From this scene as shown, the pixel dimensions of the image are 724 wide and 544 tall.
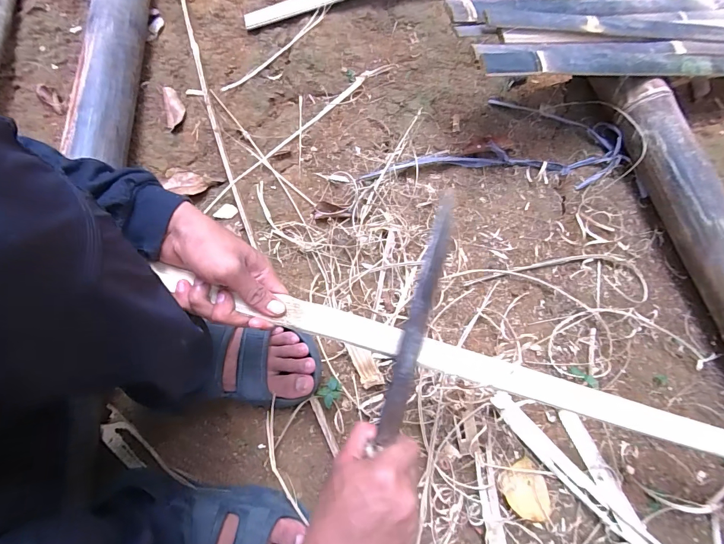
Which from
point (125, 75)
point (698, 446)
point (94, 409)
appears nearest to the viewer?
point (698, 446)

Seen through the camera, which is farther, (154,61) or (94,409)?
(154,61)

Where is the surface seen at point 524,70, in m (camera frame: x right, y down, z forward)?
(0.218, -0.269, 0.493)

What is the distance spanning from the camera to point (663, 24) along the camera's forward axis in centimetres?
58.9

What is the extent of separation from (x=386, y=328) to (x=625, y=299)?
39.9 cm

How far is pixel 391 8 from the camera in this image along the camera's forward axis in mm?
718

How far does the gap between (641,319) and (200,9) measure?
951mm

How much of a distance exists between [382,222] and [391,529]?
388 mm

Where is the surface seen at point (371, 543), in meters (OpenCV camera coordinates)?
(0.007, 0.205, 0.277)

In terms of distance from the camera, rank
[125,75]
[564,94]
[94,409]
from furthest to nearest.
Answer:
[564,94] > [125,75] > [94,409]

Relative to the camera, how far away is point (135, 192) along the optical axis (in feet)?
1.037

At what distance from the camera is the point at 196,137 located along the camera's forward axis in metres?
0.641

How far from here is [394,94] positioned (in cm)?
66.0

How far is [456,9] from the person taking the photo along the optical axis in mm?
520

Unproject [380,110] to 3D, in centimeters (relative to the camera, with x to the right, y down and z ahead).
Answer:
(3.2, -28.7, 65.3)

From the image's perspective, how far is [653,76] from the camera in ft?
1.818

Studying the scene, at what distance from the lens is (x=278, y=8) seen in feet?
2.326

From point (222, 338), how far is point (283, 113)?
1.403 feet

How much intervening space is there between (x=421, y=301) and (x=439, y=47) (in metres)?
0.576

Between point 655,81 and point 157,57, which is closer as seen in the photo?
point 655,81

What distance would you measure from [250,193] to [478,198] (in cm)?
37.3

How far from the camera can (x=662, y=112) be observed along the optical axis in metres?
0.543

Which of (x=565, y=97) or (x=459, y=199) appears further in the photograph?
(x=565, y=97)
